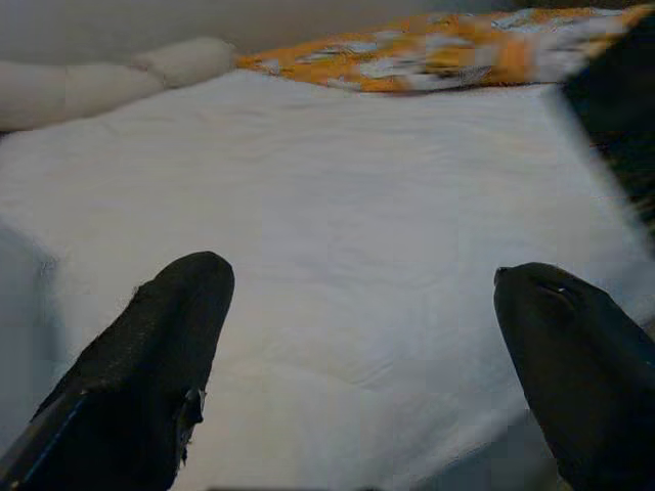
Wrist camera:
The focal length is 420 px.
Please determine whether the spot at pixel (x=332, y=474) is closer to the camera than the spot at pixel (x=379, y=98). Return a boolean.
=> true
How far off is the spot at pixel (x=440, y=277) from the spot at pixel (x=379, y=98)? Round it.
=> 57 cm
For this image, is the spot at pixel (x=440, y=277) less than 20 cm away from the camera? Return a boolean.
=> false
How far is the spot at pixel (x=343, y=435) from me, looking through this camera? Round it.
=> 31 cm
